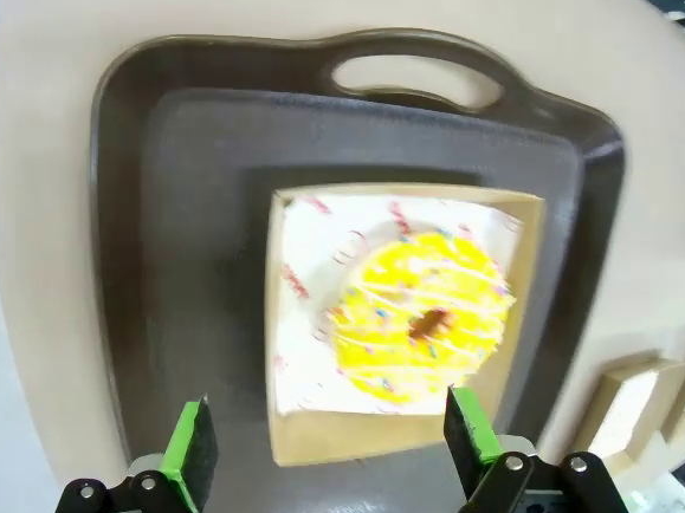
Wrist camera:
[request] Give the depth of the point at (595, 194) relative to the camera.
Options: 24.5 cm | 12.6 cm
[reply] 24.5 cm
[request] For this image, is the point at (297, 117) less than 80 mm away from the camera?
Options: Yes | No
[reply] No
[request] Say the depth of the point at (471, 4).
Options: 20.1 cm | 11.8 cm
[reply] 20.1 cm
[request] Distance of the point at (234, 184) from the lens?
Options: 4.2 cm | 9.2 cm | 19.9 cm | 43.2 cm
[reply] 19.9 cm
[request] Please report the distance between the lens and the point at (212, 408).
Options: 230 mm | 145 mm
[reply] 230 mm
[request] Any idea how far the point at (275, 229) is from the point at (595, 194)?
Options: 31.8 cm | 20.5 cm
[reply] 20.5 cm
